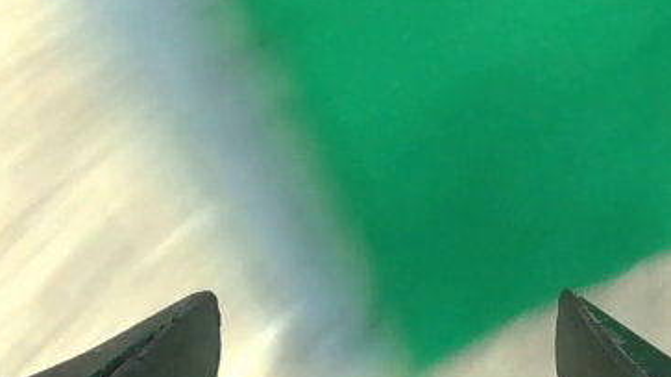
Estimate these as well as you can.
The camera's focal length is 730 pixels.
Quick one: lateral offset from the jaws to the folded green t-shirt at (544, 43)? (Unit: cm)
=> Estimate: 6.1 centimeters to the right.
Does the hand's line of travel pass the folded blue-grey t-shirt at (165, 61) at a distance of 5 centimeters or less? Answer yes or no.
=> no
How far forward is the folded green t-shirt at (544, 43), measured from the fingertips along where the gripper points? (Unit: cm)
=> 17.5 centimeters in the pointing direction.
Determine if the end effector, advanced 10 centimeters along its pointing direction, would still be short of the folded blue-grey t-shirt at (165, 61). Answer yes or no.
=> yes
